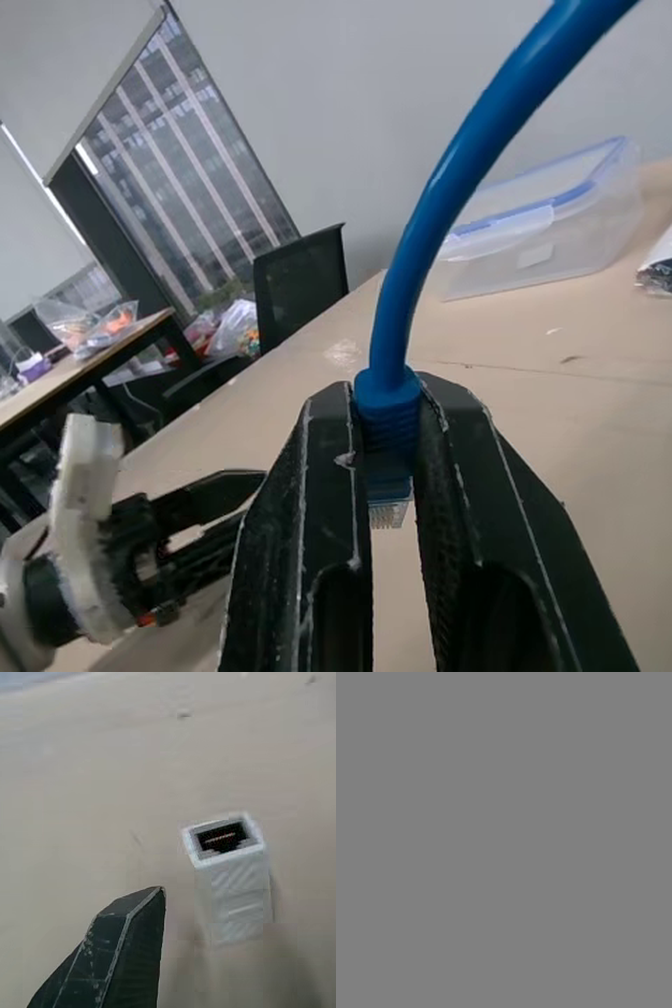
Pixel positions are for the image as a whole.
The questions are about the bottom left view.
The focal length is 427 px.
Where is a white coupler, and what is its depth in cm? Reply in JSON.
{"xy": [229, 882], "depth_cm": 10.8}
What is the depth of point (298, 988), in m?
0.110
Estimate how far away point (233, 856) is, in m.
0.103
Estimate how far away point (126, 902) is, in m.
0.099
